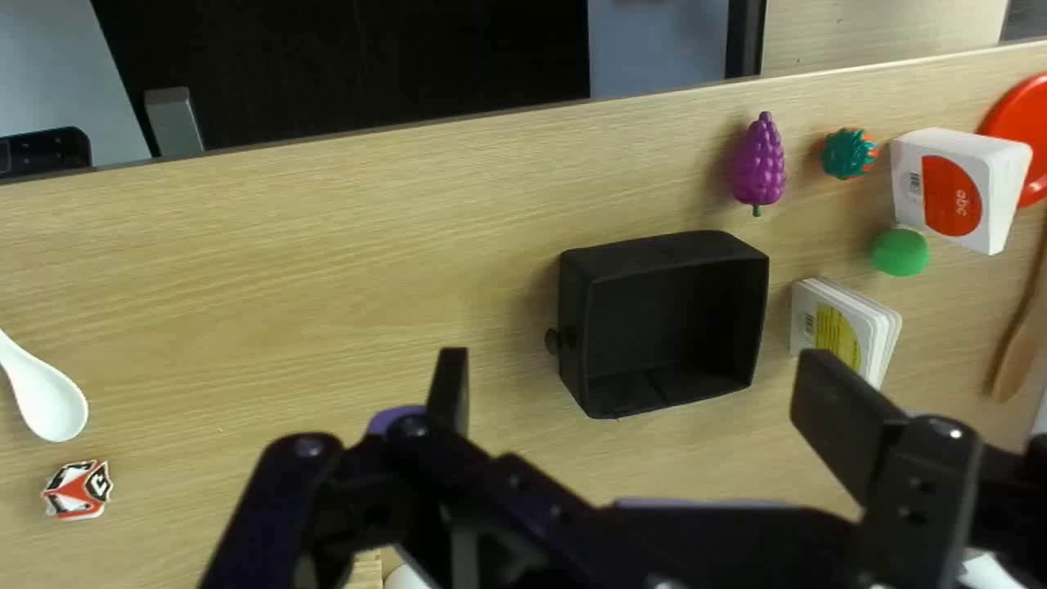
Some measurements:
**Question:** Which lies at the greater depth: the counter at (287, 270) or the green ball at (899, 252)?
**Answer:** The green ball

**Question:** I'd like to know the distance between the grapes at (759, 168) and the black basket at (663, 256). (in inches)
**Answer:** 4.3 in

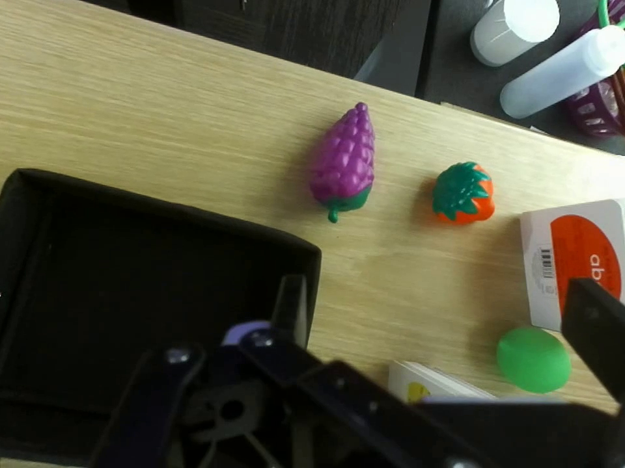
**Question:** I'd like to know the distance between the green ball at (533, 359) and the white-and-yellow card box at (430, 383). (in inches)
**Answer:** 4.0 in

